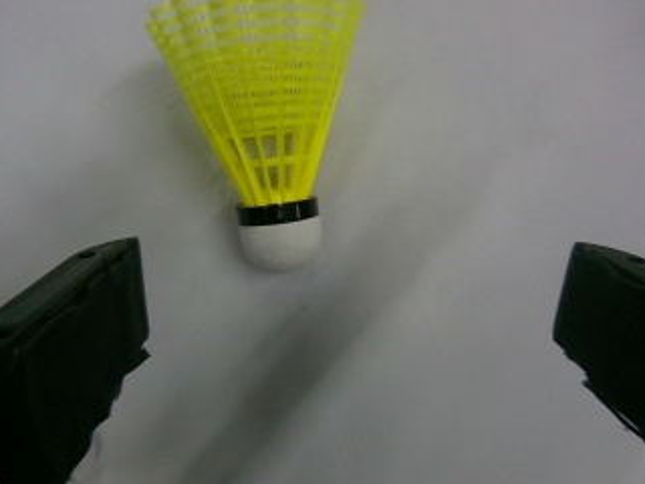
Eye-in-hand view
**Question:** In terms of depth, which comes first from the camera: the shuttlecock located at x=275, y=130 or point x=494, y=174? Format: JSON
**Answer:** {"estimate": "shuttlecock located at x=275, y=130"}

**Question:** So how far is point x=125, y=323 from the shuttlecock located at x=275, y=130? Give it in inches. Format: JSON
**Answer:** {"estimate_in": 2.7}

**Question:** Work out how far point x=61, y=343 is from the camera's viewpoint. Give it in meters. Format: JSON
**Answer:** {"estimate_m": 0.064}

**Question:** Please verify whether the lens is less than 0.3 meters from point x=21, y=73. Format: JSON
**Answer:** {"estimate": true}

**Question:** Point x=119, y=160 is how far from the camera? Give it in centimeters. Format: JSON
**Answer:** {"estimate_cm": 14.9}

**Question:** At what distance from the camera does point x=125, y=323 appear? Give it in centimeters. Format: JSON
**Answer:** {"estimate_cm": 8.2}

